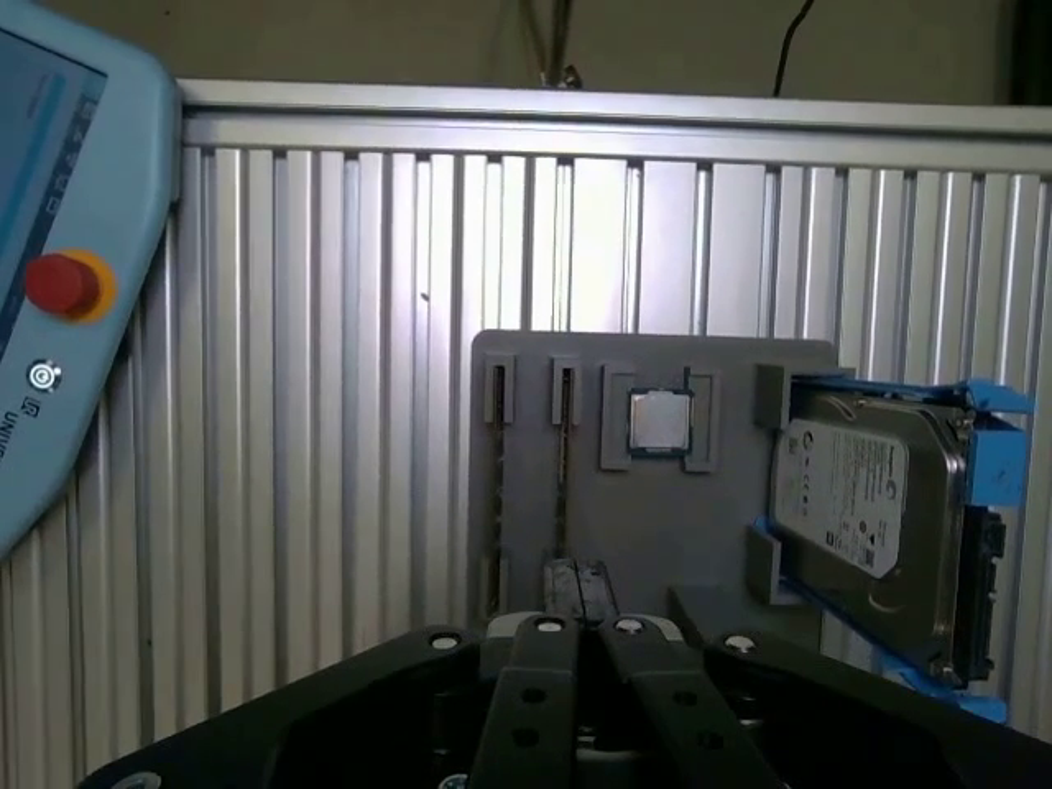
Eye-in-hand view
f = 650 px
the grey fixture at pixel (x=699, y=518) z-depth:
37.0 cm
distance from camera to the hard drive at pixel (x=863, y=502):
27.5 cm
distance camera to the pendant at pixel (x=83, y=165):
32.5 cm
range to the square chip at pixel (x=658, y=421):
35.4 cm
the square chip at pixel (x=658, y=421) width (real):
3.3 cm
